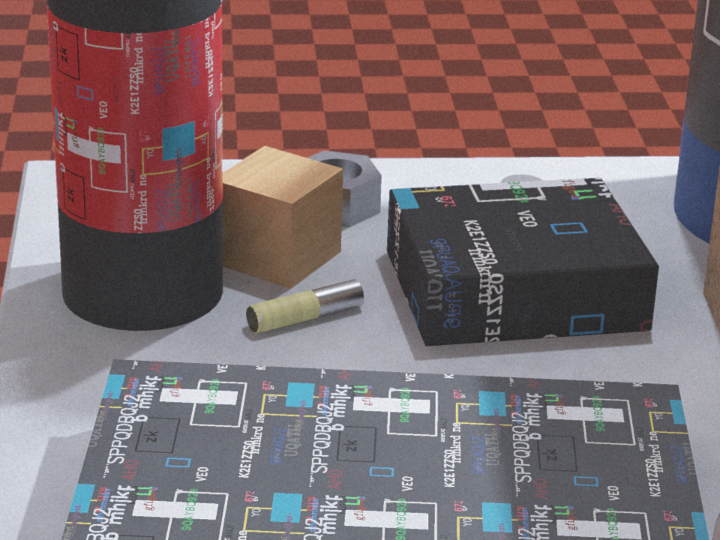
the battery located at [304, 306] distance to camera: 703 mm
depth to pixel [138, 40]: 646 mm
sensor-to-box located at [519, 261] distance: 695 mm
